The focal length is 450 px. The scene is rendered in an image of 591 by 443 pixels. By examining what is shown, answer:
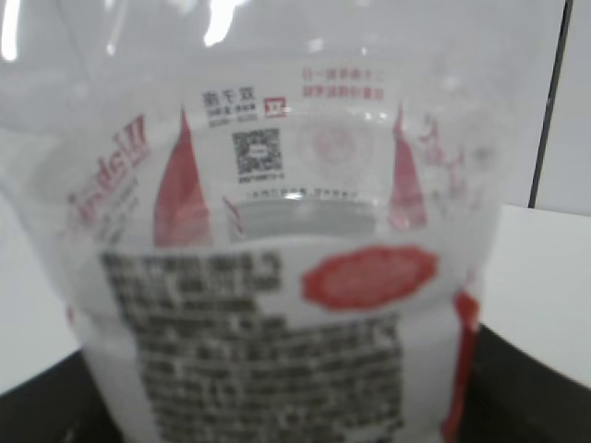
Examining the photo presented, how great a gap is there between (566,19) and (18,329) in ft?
1.15

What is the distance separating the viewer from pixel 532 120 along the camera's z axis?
27.8 cm

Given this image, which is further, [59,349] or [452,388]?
[59,349]

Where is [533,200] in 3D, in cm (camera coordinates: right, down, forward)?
(15.8, -0.2, 30.6)

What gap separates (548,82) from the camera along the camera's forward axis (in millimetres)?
263

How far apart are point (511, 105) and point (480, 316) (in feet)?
0.44

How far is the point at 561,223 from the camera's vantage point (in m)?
0.28

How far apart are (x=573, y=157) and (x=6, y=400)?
306 mm

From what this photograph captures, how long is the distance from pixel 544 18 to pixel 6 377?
34.0 centimetres

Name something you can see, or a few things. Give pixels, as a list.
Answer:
- Wahaha mineral water bottle [278, 250]

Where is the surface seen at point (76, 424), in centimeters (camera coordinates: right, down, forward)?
(-2.9, 2.9, 5.9)

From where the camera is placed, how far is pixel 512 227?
28.9 centimetres

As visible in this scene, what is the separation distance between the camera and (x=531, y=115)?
0.28m

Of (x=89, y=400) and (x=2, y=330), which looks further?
(x=2, y=330)

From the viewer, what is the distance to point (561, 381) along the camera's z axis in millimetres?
70

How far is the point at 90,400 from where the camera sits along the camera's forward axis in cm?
6.6

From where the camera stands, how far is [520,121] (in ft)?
0.92
